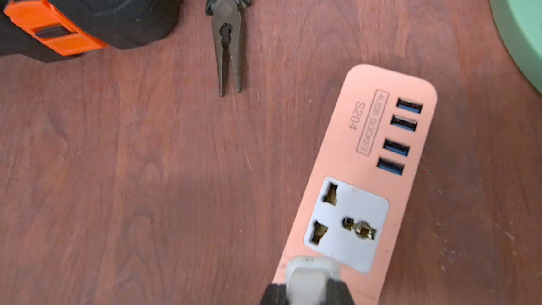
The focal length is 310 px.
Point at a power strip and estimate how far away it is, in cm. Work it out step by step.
Location: (355, 201)
Edge pixels: (310, 176), (405, 207)
Span in the image = √((405 − 310)² + (207 − 176)²) = 100 px
Physical span ≈ 5.0 cm
Distance from the camera = focal length × physical span ÷ span in the image = 310 × 5.0 ÷ 100 = 15.5 cm
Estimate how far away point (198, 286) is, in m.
0.19
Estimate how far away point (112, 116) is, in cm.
24.6
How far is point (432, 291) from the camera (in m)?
0.17
